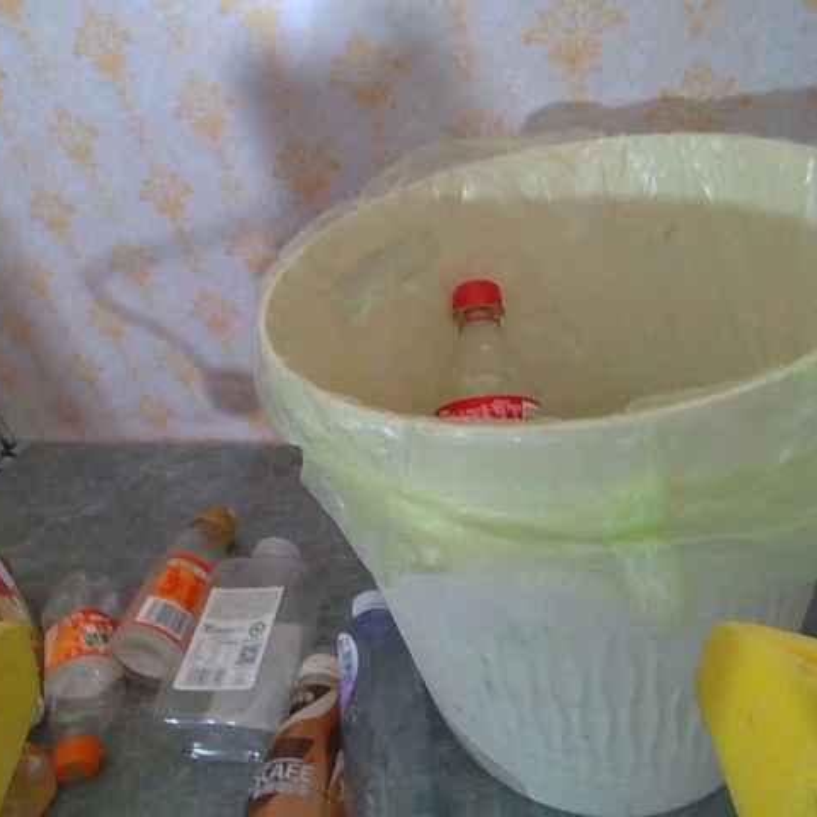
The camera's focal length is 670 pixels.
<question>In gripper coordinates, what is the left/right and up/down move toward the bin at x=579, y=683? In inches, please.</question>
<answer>right: 3, then down: 6</answer>
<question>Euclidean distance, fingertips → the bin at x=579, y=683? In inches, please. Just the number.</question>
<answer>9</answer>
